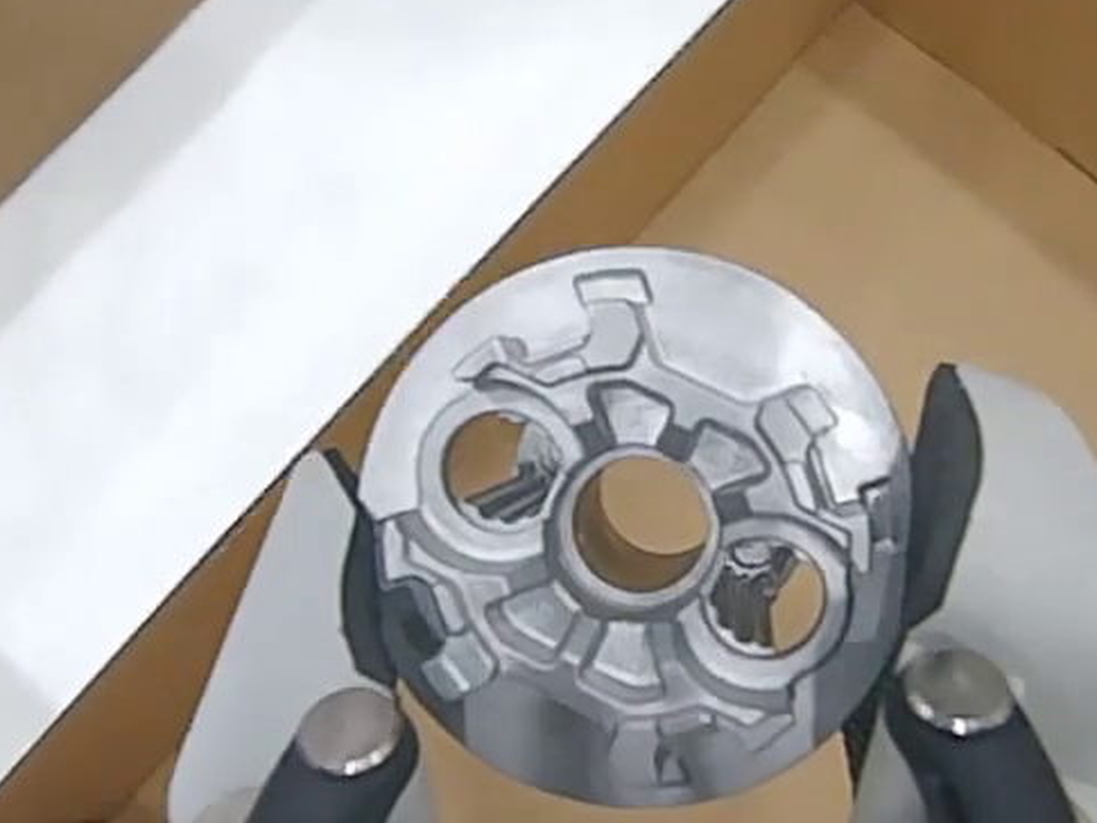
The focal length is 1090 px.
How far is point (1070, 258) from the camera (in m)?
0.321
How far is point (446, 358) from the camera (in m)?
0.110
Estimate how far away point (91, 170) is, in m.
0.295
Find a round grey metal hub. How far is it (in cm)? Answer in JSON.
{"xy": [681, 652], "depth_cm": 10.7}
